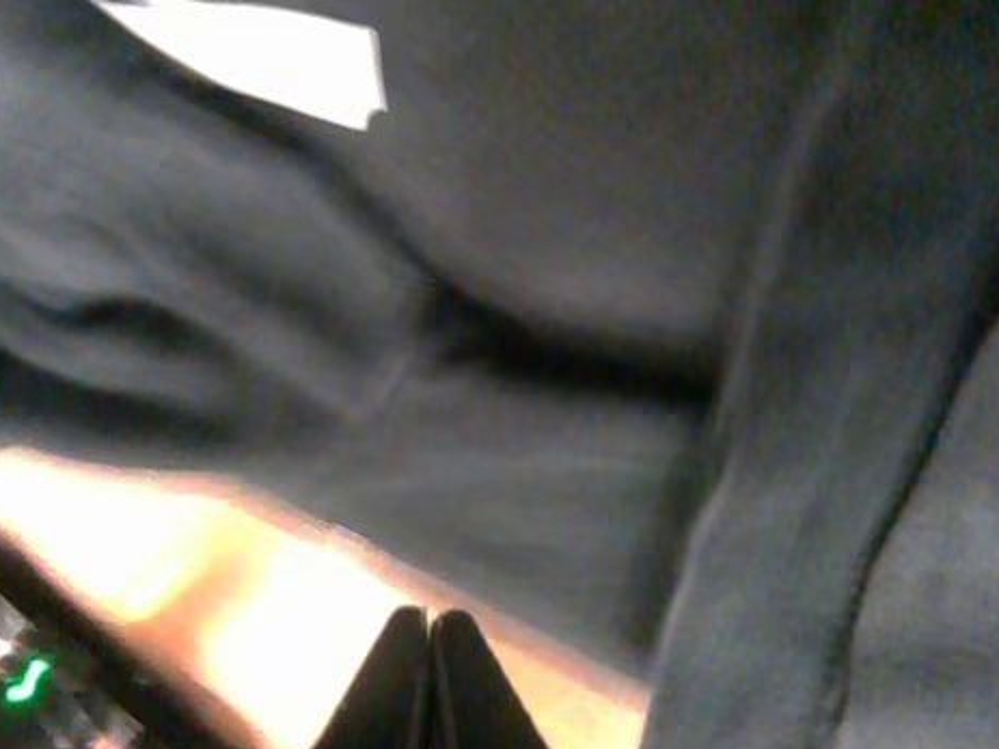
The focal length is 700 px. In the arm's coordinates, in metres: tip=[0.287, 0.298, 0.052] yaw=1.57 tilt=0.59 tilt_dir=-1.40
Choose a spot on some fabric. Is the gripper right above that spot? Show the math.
Fabric: pixel (592, 409)
Going straight down, the gripper lands at: (559, 485)
Offset right in the picture ~ 0.003 m
Offset up in the picture ~ 0.017 m
Picture right, in the arm's axes = (cos(yaw), sin(yaw)) = (cos(1.57), sin(1.57)) = (0.001, 1.000)
Picture up, in the arm's axes = (-sin(yaw), cos(yaw)) = (-1.000, 0.001)
Move = offset right * picture right + offset up * picture up = 0.003 * (0.001, 1.000) + 0.017 * (-1.000, 0.001) = (-0.017, 0.003) m
Target = tip + move = (0.287, 0.298) + (-0.017, 0.003) = (0.270, 0.301) m
Length of the move = sqrt((-0.017)**2 + 0.003**2) = 0.017 m
Lined up (within 0.02 m)? 0.017 < 0.02, so yes
